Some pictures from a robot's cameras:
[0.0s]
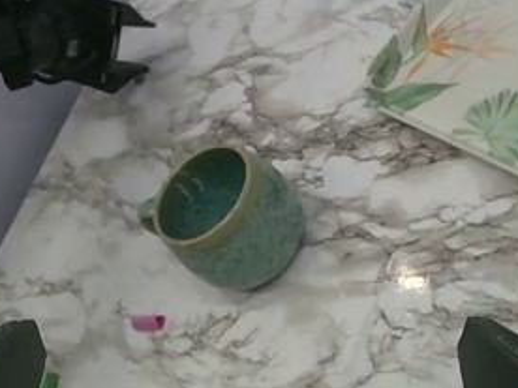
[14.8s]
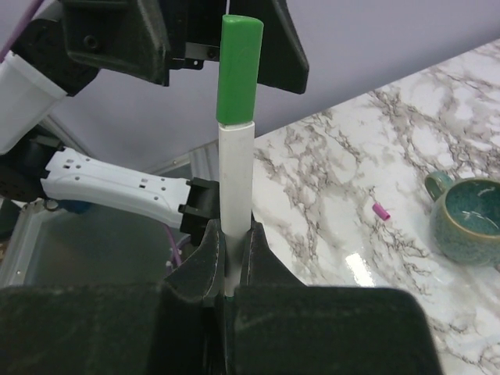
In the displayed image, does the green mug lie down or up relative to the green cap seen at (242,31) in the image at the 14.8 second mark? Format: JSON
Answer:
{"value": "down"}
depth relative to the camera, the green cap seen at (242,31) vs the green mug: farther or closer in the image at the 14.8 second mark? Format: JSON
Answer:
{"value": "closer"}
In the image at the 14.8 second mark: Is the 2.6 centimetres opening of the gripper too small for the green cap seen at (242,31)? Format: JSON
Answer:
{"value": false}
